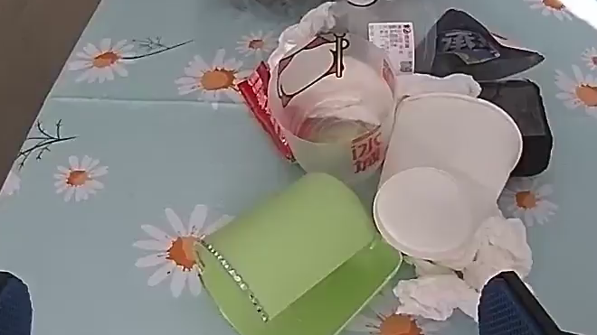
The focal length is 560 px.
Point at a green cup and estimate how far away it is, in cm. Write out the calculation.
Position in the image: (300, 261)
Edge pixels: (228, 320), (370, 220)
Size in the image = √((370 - 228)² + (320 - 220)²) = 174 px
Actual size ≈ 9.2 cm
Depth = focal length × actual size / size in the image = 560 × 9.2 / 174 = 29.6 cm
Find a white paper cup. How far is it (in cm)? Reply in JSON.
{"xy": [457, 134], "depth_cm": 29.3}
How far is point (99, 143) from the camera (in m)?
0.399
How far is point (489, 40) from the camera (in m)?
0.336
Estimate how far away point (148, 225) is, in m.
0.346
